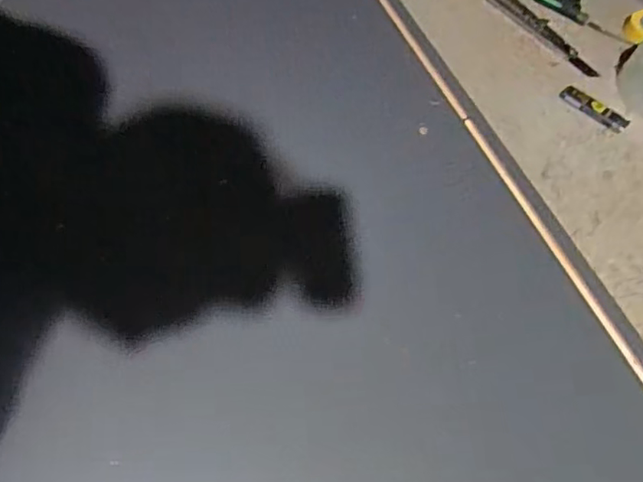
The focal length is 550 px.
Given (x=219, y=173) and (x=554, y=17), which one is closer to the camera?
(x=219, y=173)

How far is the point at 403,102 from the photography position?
0.679 m

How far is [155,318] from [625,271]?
19.11 inches

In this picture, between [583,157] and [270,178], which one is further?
[583,157]

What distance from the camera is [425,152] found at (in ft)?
2.177

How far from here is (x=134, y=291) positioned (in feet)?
1.790

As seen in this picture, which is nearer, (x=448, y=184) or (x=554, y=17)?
(x=448, y=184)

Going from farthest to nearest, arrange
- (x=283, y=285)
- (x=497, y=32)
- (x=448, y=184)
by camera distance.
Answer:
(x=497, y=32), (x=448, y=184), (x=283, y=285)

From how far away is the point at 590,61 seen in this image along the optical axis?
31.06 inches

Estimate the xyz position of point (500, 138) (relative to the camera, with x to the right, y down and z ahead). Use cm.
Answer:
(19.8, -11.8, 67.3)

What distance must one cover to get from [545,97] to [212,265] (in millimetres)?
473

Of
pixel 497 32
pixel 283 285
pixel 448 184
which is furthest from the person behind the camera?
pixel 497 32

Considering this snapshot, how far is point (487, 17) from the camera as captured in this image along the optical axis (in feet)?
2.635

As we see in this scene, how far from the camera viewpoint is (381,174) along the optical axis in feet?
2.238

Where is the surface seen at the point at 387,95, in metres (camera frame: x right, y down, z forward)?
(0.074, -0.176, 0.687)

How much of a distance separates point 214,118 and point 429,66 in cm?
25.8

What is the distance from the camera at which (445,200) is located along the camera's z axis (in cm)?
65.6

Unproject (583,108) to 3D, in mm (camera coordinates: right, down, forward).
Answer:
(314, -163, 738)

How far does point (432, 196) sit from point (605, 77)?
311mm

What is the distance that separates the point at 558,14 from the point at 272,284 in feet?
1.927

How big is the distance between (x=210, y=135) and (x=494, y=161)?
0.309m

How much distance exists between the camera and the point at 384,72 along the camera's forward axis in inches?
27.12

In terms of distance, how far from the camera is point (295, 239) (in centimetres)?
56.4
